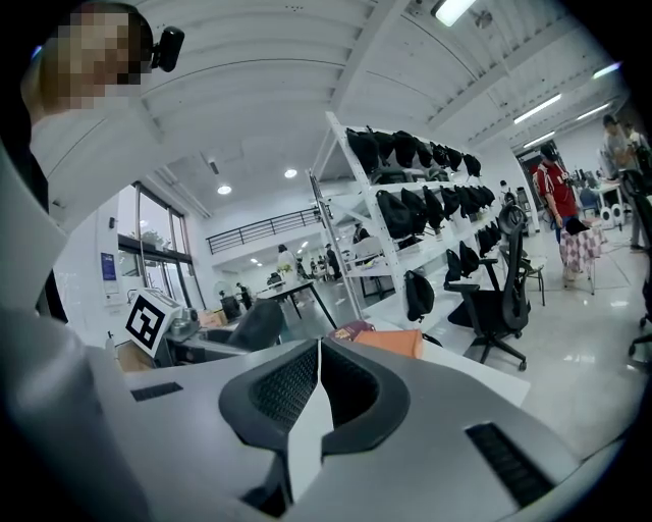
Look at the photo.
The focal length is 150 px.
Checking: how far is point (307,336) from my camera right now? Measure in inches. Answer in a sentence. The camera sees point (307,336) at a depth of 85.2 in.
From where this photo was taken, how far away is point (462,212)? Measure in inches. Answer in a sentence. The camera is separated from point (462,212) by 38.7 in.
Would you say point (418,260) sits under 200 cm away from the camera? yes
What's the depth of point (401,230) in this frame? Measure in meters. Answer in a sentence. Point (401,230) sits 0.684 m from the camera.
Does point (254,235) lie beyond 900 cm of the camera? no
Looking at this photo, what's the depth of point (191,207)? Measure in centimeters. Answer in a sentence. The range from the camera to point (191,207) is 456.8 cm.
